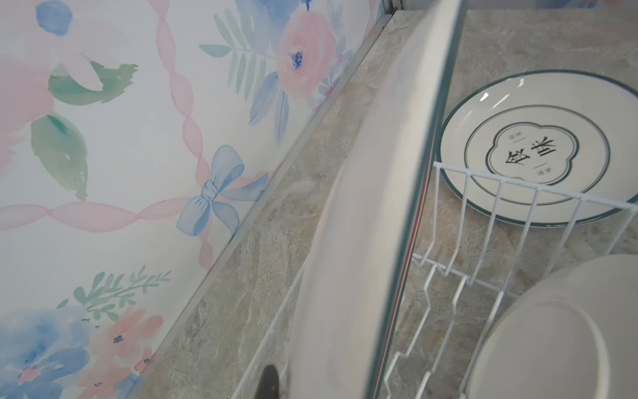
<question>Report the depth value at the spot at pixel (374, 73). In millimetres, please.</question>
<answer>548 mm</answer>
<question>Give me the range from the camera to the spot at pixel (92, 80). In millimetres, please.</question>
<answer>303 mm</answer>
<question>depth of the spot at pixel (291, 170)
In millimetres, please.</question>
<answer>513 mm</answer>
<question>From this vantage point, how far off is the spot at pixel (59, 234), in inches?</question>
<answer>12.5 in</answer>
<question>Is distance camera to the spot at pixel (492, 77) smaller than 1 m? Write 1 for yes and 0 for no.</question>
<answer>1</answer>
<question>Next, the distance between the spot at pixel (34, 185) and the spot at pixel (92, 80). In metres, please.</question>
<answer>0.119 m</answer>
